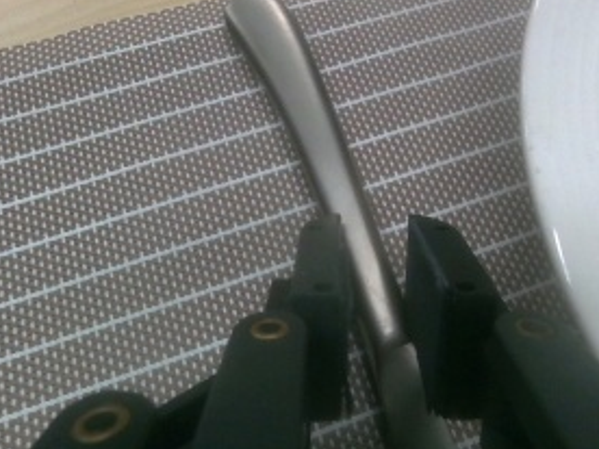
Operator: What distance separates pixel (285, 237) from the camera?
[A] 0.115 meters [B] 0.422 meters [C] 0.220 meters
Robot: [A]
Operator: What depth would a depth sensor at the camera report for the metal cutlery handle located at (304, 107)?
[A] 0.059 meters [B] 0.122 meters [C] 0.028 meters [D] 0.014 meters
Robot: [B]
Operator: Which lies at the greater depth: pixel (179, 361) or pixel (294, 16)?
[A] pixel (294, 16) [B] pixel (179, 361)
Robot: [A]
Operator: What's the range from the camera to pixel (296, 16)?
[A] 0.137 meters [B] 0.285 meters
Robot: [A]
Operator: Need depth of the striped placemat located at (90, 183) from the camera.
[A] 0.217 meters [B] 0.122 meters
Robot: [B]
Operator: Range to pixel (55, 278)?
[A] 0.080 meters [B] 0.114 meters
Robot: [B]
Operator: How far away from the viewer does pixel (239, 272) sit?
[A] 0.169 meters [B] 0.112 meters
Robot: [B]
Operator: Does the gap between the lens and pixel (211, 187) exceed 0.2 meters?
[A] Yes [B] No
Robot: [B]
